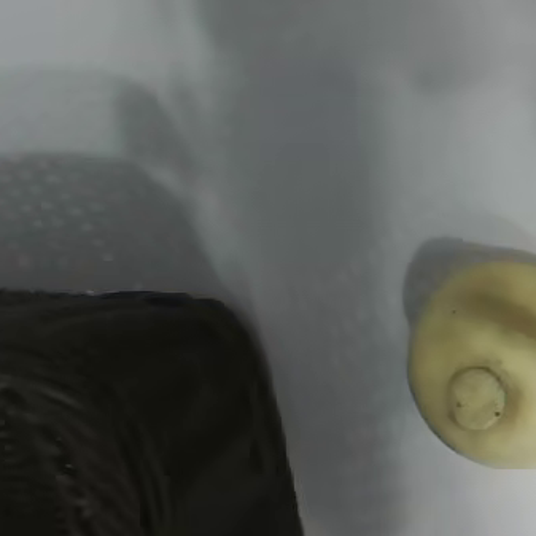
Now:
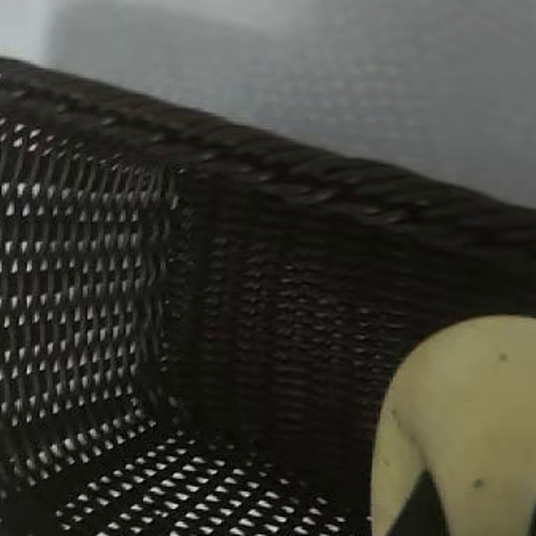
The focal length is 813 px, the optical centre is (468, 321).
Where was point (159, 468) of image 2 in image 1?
out of view
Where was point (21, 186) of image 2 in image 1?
out of view
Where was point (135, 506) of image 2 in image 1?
out of view
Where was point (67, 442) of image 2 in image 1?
out of view
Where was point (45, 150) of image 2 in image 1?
out of view
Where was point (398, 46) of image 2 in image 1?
out of view
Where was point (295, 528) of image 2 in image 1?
out of view
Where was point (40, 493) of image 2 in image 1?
out of view
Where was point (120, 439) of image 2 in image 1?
out of view
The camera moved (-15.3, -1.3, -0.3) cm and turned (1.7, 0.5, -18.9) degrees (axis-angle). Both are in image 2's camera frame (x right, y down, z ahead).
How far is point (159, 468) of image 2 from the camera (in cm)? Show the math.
Match in image 1: out of view, so can't triangulate
Estimated depth ≈ 35.4 cm
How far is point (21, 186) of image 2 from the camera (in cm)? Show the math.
Match in image 1: out of view, so can't triangulate
Estimated depth ≈ 30.6 cm
